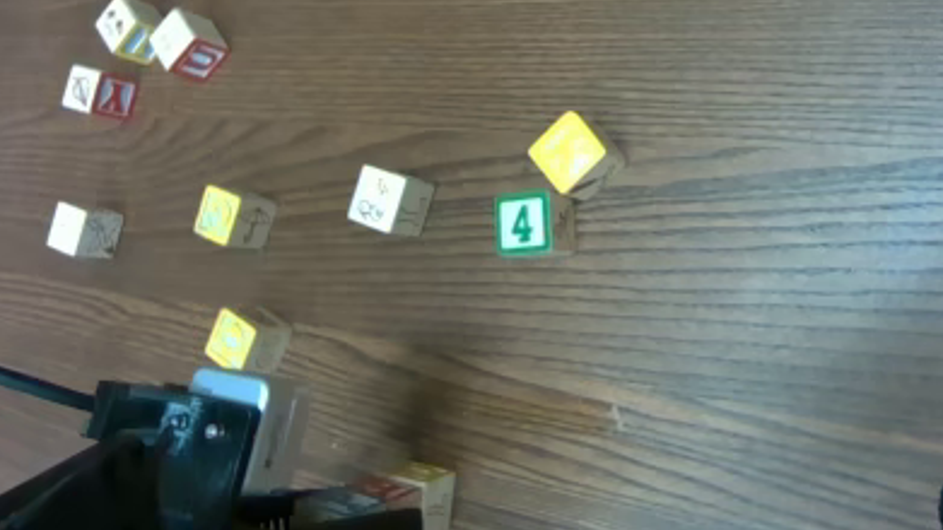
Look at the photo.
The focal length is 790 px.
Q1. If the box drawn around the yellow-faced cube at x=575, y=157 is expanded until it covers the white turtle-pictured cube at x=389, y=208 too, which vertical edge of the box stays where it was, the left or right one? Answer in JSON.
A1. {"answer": "right"}

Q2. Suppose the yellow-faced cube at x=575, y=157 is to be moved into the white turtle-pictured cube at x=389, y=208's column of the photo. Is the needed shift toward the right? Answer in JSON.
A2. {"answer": "no"}

